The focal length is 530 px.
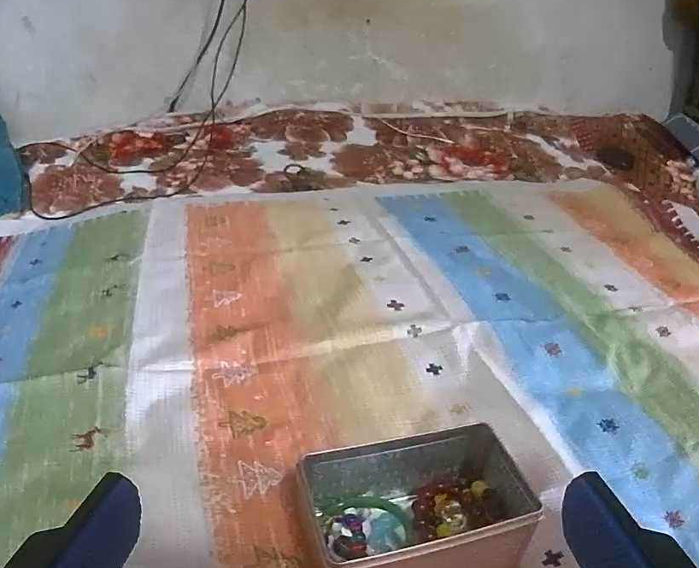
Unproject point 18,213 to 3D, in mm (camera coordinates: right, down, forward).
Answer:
(-585, -139, 795)

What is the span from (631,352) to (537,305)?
132 mm

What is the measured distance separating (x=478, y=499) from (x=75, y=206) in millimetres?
799

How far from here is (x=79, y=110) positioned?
3.359 feet

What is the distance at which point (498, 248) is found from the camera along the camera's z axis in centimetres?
75.4

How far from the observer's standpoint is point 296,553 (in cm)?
32.6

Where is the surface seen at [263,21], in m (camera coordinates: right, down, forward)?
(-0.183, -0.569, 1.024)

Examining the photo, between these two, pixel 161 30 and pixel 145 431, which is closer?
pixel 145 431

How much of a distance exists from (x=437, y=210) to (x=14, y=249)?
2.257 feet

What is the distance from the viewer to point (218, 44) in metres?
1.030

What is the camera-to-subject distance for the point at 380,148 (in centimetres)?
105.0

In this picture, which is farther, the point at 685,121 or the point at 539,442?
the point at 685,121

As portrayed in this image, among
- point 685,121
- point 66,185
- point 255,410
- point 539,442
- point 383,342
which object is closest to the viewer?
point 539,442

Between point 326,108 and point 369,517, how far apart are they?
958mm

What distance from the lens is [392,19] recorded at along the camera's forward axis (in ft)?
3.526

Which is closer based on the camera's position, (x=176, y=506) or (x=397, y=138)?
(x=176, y=506)

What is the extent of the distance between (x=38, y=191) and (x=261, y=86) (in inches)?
20.67

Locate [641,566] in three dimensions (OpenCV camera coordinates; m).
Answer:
(0.050, 0.047, 0.070)

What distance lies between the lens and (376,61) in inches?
44.13

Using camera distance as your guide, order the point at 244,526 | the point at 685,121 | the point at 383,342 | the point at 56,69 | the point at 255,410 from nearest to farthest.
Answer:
the point at 244,526, the point at 255,410, the point at 383,342, the point at 56,69, the point at 685,121

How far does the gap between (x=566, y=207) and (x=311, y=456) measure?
773 mm

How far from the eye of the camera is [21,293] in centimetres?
59.4

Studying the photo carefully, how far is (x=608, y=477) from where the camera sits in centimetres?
38.8
